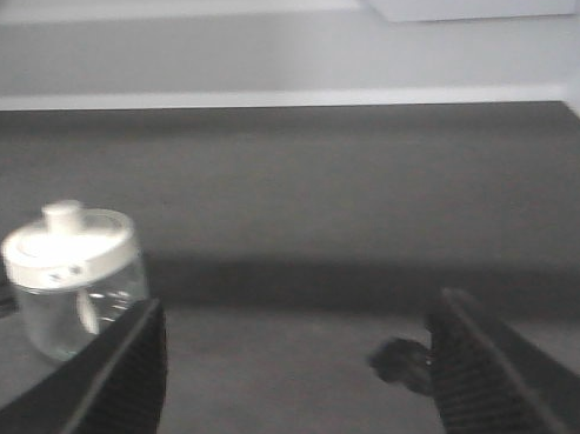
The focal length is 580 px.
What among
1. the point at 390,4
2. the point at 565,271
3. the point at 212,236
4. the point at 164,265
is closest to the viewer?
the point at 565,271

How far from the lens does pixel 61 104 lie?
3.436 ft

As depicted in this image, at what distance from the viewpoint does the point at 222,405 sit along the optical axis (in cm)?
36.2

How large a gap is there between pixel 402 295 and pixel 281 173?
28.5 centimetres

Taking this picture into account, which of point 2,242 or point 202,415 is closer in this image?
point 202,415

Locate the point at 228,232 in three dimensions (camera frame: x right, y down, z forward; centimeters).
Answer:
(-6.0, 1.5, 56.6)

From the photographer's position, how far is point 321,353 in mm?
399

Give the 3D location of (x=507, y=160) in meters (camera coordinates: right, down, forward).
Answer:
(0.260, -0.068, 0.693)

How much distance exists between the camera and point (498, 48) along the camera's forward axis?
2.889ft

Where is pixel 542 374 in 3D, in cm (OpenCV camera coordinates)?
(3.7, 2.3, 8.6)

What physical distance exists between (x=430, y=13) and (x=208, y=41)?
0.355 metres

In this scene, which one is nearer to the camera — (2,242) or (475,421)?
(475,421)

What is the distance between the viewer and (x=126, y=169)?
742mm

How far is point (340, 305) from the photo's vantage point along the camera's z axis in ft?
1.467

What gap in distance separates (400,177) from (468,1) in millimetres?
347

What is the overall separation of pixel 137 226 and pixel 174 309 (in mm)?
164

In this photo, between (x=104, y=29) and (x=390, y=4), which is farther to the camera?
(x=104, y=29)

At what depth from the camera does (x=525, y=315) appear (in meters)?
0.424

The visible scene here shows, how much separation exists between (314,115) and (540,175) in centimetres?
36.8

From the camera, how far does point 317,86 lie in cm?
95.6

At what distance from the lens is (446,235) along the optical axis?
0.537m

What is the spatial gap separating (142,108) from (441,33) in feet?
1.695

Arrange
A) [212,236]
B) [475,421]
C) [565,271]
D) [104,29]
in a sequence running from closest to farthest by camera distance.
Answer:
[475,421] → [565,271] → [212,236] → [104,29]
